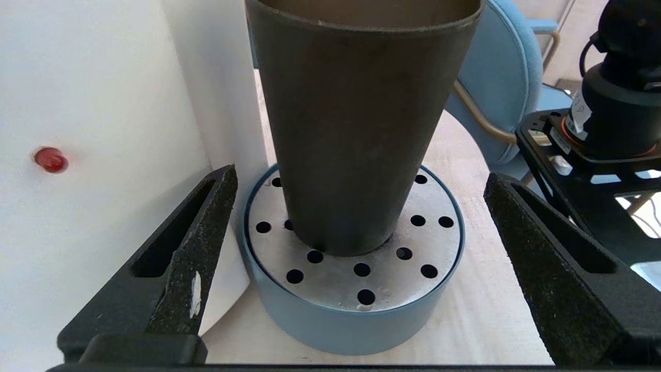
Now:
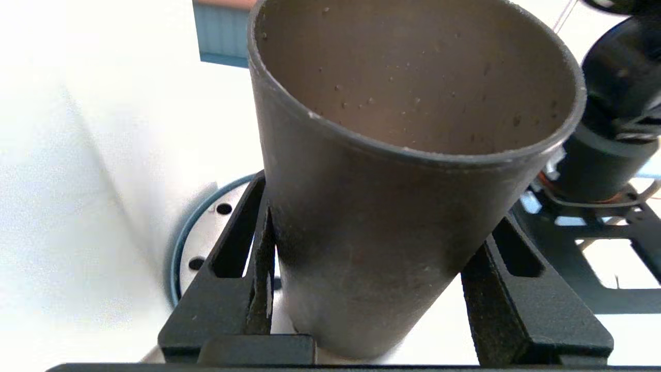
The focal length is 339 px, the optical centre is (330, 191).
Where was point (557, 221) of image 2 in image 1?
[592, 180]
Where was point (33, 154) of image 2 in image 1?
[155, 117]
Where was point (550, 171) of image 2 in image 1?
[578, 132]
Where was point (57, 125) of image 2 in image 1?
[169, 94]
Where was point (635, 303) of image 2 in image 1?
out of view
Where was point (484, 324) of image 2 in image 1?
on the gripper
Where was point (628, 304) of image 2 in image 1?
out of view
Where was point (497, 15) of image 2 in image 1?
out of view
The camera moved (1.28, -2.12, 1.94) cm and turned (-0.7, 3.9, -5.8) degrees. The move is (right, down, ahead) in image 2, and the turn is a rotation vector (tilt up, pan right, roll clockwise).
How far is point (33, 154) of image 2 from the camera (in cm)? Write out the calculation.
Same point in image 1: (155, 117)
Lens distortion: small
With the camera's turn undone = (155, 117) rotated by (0.7, -3.9, 5.8) degrees = (133, 91)
Parallax in x = 133 - 33 = 100 px
Pixels from centre = 133 - 330 = -197 px
Depth = (focal length * move right - pixels from centre * move ahead) / parallax = (339 * 1.28 - (-197) * 1.94) / 100 = (433.92 - (-382.18)) / 100 = 816.1 / 100 = 8.2 cm
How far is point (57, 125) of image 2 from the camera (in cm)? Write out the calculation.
Same point in image 1: (169, 94)
Lens distortion: small
With the camera's turn undone = (169, 94) rotated by (0.7, -3.9, 5.8) degrees = (151, 68)
Parallax in x = 151 - 57 = 94 px
Pixels from centre = 151 - 330 = -179 px
Depth = (focal length * move right - pixels from centre * move ahead) / parallax = (339 * 1.28 - (-179) * 1.94) / 94 = (433.92 - (-347.26)) / 94 = 781.18 / 94 = 8.3 cm
